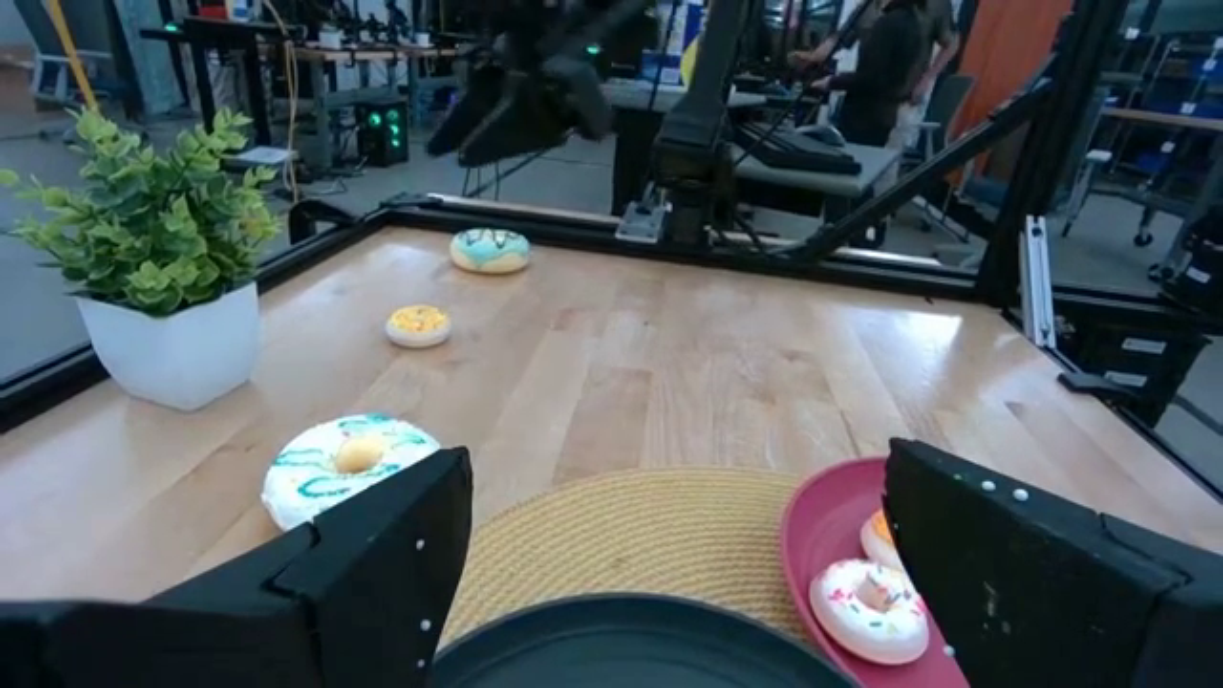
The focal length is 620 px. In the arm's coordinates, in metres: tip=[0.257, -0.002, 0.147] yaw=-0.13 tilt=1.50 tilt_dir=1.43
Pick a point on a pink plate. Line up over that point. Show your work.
Pink plate: at (834, 503)
Spot straight below the gripper: below the image
Offset right in the image ~ 0.127 m
Offset up in the image ~ 0.185 m
Image right, in the arm's axes = (cos(yaw), sin(yaw)) = (cos(-0.13), sin(-0.13)) = (0.992, -0.130)
Image up, in the arm's axes = (-sin(yaw), cos(yaw)) = (0.130, 0.992)
Move = offset right * image right + offset up * image up = 0.127 * (0.992, -0.130) + 0.185 * (0.130, 0.992) = (0.150, 0.167) m
Goal = tip + move = (0.257, -0.002) + (0.150, 0.167) = (0.407, 0.165) m
Distance to move = sqrt(0.150**2 + 0.167**2) = 0.224 m
Lined up before the move (within 0.02 m)? 0.224 >= 0.02, so no
